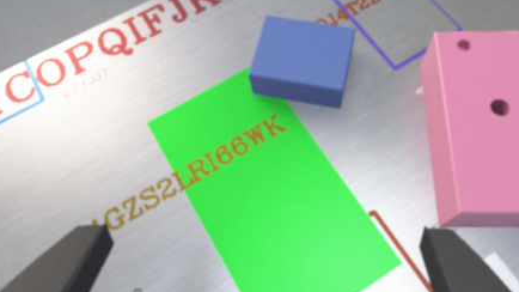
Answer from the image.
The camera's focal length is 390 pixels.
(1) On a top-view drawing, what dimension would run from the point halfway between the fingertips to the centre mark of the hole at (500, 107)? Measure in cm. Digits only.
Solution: 13
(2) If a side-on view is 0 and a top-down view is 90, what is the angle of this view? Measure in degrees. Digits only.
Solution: 66
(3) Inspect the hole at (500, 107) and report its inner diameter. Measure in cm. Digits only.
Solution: 1
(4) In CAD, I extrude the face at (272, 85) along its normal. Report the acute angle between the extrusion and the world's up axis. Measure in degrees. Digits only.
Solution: 89
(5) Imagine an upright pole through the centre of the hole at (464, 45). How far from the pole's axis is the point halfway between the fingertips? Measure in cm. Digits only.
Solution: 14
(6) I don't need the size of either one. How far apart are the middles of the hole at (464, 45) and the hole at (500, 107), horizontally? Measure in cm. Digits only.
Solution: 4
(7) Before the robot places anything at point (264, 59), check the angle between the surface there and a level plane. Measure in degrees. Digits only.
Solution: 0
